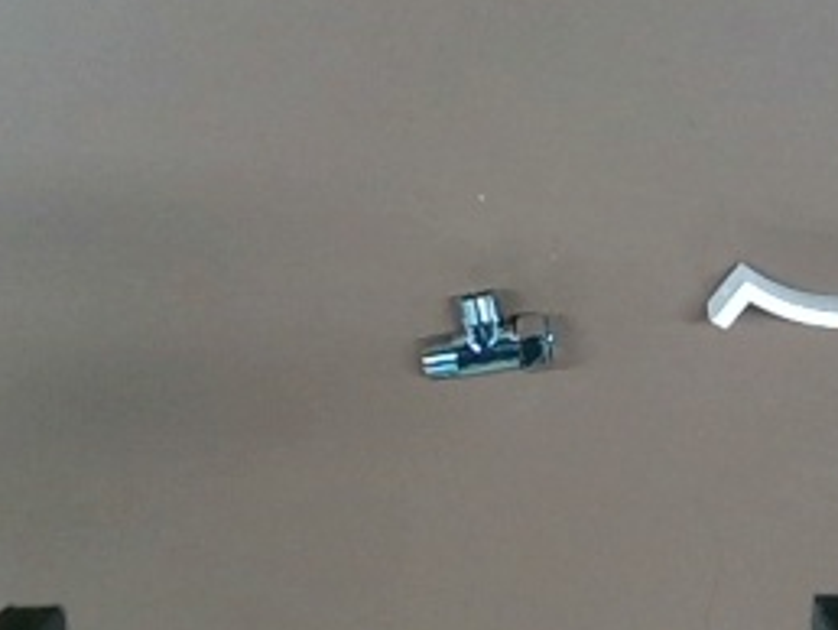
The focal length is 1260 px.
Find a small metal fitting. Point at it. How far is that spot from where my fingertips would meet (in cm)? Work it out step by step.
Where the fingertips would meet: pixel (447, 629), depth ≈ 16.4 cm
Small metal fitting: pixel (498, 342), depth ≈ 56.5 cm
Forward = object depth - fingertip depth = 56.5 - 16.4 = 40.1 cm
Right of the fingertips ≈ -0.2 cm
Down from the fingertips ≈ 2.2 cm
Distance = √(forward² + right² + down²) = √(40.1² + (-0.2)² + 2.2²) = 40.2 cm
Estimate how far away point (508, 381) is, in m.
0.58
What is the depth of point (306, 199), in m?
0.58
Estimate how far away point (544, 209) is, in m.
0.57
